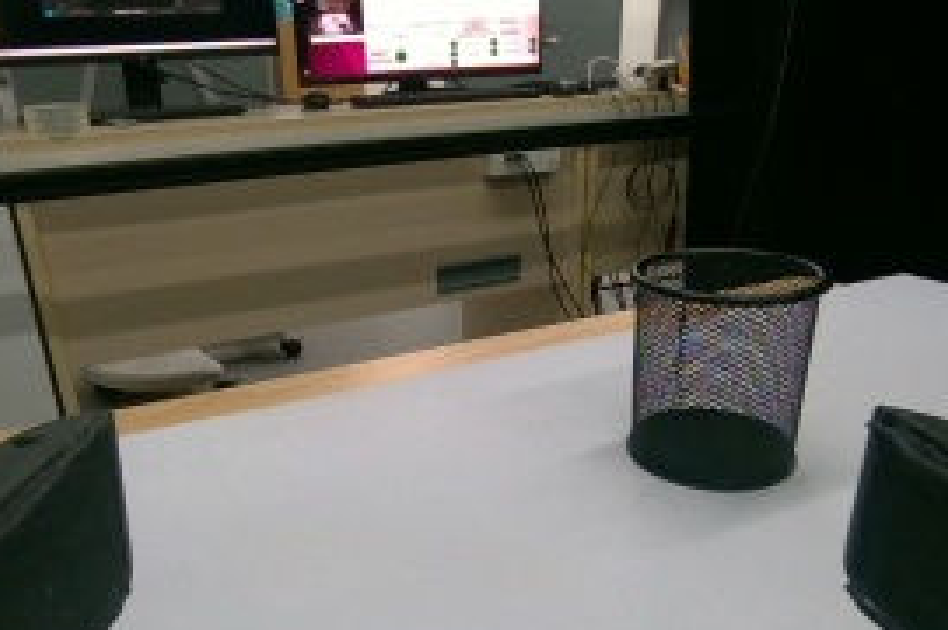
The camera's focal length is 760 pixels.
Give the true size of the cup at (725, 299) along its longest axis.
[A] 7.1 cm [B] 12.3 cm
Answer: B
How far from the camera would you say the monitor at (411, 29) is?
[A] 537.6 cm [B] 254.4 cm [C] 175.0 cm [D] 369.8 cm
Answer: C
How far is the cup at (725, 299) from me, looking through this camera?
[A] 7.4 cm [B] 32.2 cm [C] 15.5 cm [D] 3.6 cm
Answer: B
I'm wondering how far the cup at (725, 299) is from the monitor at (411, 29).
[A] 732.3 cm [B] 346.5 cm [C] 1547.6 cm [D] 164.0 cm
Answer: D
